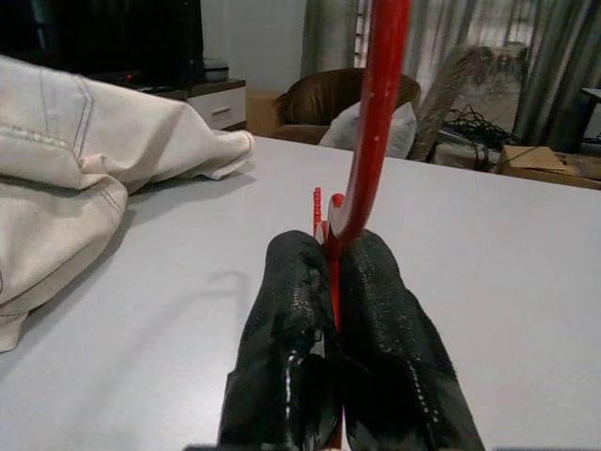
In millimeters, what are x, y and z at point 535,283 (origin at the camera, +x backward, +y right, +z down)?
(-308, 191, 50)

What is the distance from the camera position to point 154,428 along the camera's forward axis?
0.591 ft

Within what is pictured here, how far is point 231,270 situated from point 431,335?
0.834 ft

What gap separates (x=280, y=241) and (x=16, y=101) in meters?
0.356

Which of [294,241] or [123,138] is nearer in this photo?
[294,241]

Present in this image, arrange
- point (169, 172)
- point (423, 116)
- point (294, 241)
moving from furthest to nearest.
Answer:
point (423, 116) → point (169, 172) → point (294, 241)

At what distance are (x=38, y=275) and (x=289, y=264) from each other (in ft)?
0.790

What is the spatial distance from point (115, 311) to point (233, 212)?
17.5 cm

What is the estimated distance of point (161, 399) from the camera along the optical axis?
194mm

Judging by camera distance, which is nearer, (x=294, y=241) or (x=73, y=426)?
(x=294, y=241)

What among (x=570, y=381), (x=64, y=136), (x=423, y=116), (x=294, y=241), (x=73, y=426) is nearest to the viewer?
(x=294, y=241)

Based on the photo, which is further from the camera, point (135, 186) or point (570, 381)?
point (135, 186)

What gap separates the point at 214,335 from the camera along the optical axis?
23.7 cm

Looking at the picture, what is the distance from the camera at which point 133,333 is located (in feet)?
0.772

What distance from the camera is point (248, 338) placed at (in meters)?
0.064

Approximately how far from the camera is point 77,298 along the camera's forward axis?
10.27 inches

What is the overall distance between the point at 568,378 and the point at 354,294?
0.224 m

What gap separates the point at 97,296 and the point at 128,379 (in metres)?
0.084

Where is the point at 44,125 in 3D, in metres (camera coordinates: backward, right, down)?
(-0.338, -0.229, -0.086)

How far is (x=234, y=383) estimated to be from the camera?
0.200 ft

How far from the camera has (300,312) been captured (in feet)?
0.203

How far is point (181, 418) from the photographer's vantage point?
18.6 cm

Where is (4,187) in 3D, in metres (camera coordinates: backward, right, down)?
(-0.266, -0.209, -0.024)
